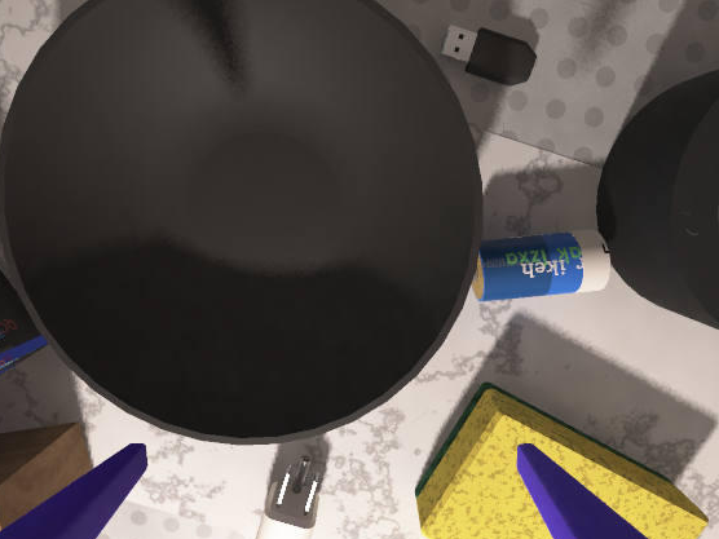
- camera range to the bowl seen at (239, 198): 191 mm
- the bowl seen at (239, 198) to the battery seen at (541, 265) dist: 129 mm
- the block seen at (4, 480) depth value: 173 mm
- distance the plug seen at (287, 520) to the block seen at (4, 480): 114 mm
